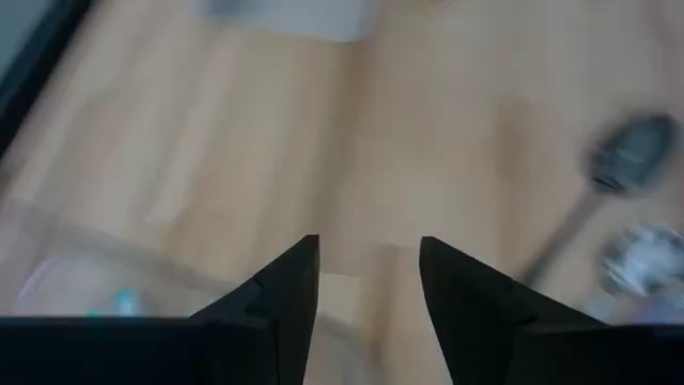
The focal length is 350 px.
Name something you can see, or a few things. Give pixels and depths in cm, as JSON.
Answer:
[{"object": "dark spoon", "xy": [626, 160], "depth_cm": 24.7}]

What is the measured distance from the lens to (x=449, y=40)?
299 mm

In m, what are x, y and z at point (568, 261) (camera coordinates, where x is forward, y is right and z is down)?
(0.227, 0.148, 0.043)

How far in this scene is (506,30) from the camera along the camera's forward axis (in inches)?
11.91

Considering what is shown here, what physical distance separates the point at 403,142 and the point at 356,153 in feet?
0.120

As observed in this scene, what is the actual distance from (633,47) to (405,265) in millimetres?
279

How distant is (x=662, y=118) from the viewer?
0.259 meters

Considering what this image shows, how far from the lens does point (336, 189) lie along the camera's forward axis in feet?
0.812

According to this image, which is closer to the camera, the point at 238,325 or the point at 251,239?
the point at 238,325

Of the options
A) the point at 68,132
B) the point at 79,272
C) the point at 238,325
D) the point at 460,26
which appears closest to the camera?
the point at 238,325

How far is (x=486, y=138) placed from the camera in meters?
0.262

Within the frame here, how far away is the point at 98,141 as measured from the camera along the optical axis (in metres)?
0.264

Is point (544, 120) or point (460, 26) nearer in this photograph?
point (544, 120)

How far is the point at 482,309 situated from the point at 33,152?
0.331m

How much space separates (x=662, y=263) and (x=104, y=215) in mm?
368

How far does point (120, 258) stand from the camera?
23.0cm

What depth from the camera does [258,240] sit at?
0.234m

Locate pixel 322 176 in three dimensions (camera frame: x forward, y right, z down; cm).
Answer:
(25.2, -1.6, -1.4)
